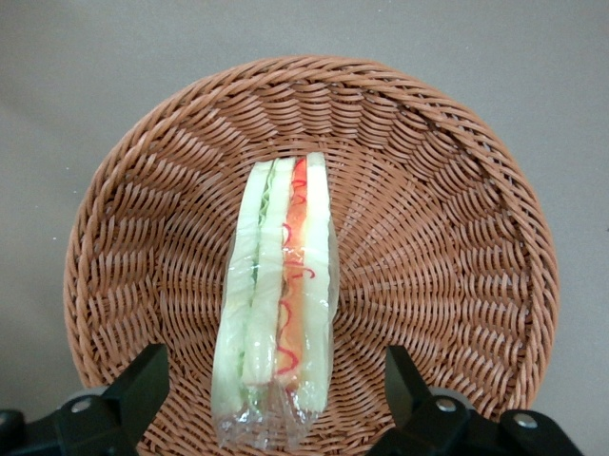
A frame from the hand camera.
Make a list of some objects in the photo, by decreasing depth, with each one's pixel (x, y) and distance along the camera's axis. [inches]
brown wicker basket: [447, 254]; 9.9 in
wrapped sandwich: [272, 366]; 5.8 in

